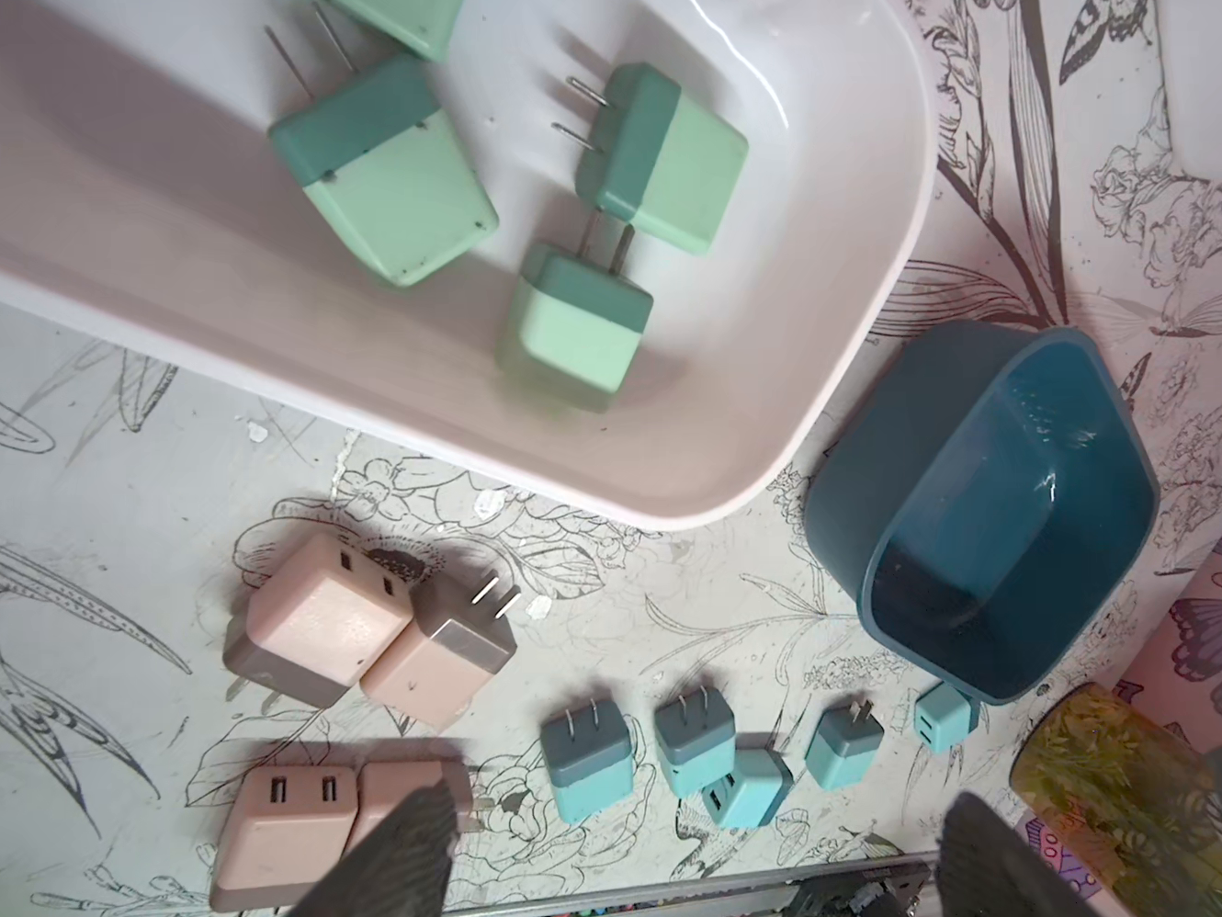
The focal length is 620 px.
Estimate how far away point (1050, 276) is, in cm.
35.5
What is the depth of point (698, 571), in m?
0.319
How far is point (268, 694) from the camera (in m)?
0.238
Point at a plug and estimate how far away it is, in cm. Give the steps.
Position in the image: (449, 650)
Edges: (411, 623), (494, 674)
Size in pixels = √((494 - 411)² + (674 - 623)²) = 97 px
Actual size ≈ 3.8 cm
Depth = focal length × actual size / size in pixels = 620 × 3.8 / 97 = 24.3 cm
